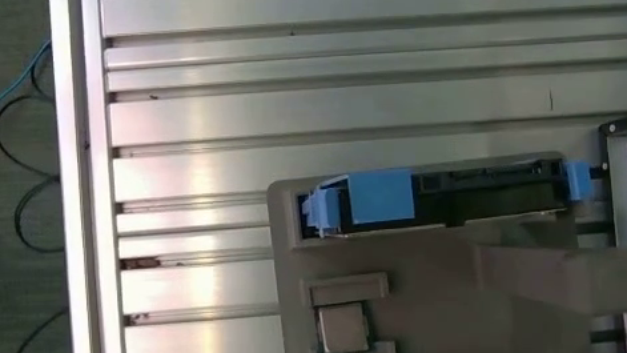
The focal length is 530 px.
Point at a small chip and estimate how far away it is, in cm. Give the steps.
Location: (344, 329)
Endpoints: (318, 333), (368, 326)
Size in the image = sqrt((368 - 318)^2 + (333 - 326)^2) = 50 px
Physical size ≈ 3.4 cm
Depth = focal length * physical size / size in the image = 530 * 3.4 / 50 = 36.0 cm
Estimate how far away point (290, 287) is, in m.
0.368
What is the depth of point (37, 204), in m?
1.210
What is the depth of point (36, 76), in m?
1.223
